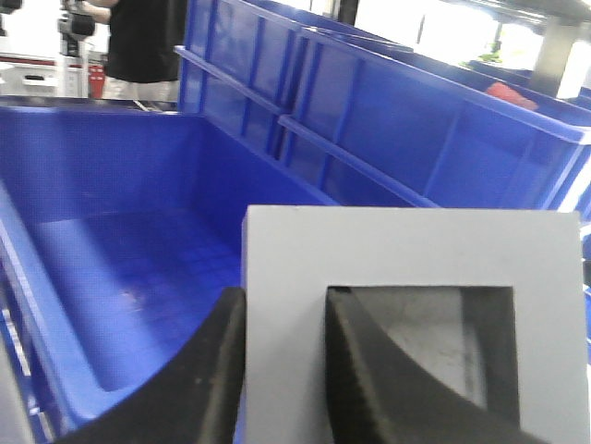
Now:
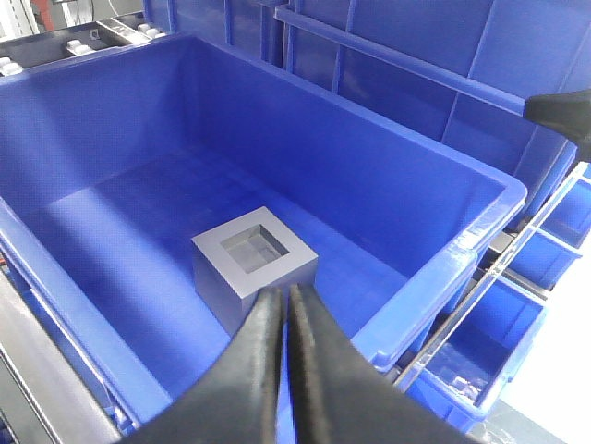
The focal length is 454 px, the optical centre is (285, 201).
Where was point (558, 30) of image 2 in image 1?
[494, 168]
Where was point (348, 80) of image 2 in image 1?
[329, 184]
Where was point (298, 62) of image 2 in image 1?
[292, 164]
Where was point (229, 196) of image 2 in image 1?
[198, 254]
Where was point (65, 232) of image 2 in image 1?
[43, 248]
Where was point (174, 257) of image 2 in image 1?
[131, 290]
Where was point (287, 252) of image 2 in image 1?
hidden
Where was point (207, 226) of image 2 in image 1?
[170, 273]
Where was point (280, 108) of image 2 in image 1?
[259, 185]
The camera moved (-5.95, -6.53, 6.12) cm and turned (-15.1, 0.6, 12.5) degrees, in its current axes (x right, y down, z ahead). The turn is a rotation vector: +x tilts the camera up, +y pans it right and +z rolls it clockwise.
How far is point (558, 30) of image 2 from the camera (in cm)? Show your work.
Match in image 1: (494, 168)
Lens distortion: small
Without the rotation = (494, 168) rotated by (15.1, -0.6, -12.5) degrees = (476, -5)
Parallax in x = 476 - 558 = -82 px
Pixels from centre = 476 - 285 = 191 px
Depth = (focal length * move right - pixels from centre * move ahead) / parallax = (454 * (-5.95) - 191 * 6.12) / (-82) = (-2701.3 - 1168.92) / (-82) = -3870.22 / (-82) = 47.2 cm
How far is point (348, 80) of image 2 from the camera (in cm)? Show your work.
Match in image 1: (329, 184)
Lens distortion: small
Without the rotation = (329, 184) rotated by (15.1, -0.6, -12.5) degrees = (308, 52)
Parallax in x = 308 - 348 = -40 px
Pixels from centre = 308 - 285 = 23 px
Depth = (focal length * move right - pixels from centre * move ahead) / parallax = (454 * (-5.95) - 23 * 6.12) / (-40) = (-2701.3 - 140.76) / (-40) = -2842.06 / (-40) = 71.1 cm
